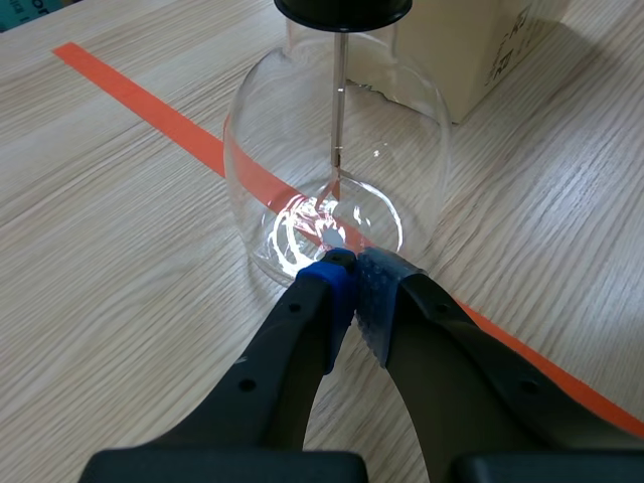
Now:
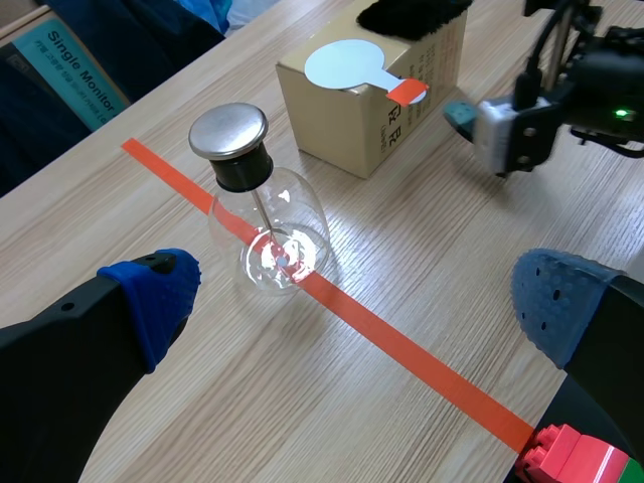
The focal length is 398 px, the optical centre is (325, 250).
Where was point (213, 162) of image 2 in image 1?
out of view
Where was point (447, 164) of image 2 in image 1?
[577, 114]
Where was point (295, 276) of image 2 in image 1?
hidden
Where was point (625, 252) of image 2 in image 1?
out of view
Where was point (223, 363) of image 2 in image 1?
hidden
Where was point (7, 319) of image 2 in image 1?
out of view
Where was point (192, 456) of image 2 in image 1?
out of view
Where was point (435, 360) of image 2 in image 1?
out of view
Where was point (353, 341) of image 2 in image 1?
hidden
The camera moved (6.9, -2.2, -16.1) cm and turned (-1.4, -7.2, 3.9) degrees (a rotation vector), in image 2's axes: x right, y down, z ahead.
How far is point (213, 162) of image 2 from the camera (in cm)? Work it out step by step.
Match in image 1: out of view, so can't triangulate
Depth ≈ 24.8 cm
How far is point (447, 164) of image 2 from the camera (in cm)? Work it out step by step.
Match in image 1: (577, 114)
Lens distortion: small
With the camera's turn undone = (577, 114) rotated by (1.4, 7.2, -3.9) degrees = (645, 69)
Shift in x = 645 - 447 = 198 px
Pixels from centre = 645 - 325 = 320 px
Depth = (focal length × move right - pixels from centre × move ahead) / shift = (398 × 6.9 - 320 × (-16.1)) / 198 = (2746.2 - (-5152)) / 198 = 7898.2 / 198 = 39.9 cm
